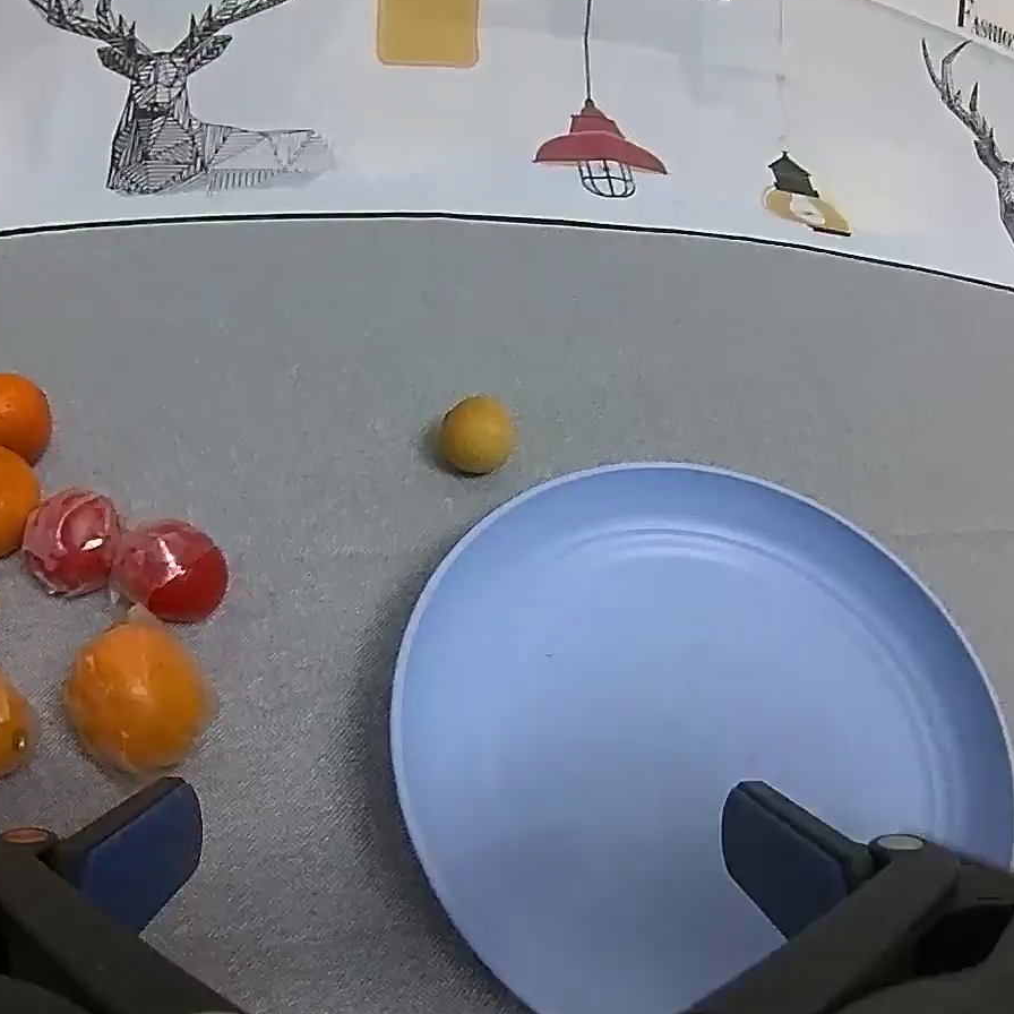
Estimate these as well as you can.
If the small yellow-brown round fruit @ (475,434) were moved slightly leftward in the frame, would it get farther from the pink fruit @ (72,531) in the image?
no
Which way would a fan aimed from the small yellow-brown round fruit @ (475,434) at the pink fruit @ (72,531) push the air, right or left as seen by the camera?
left
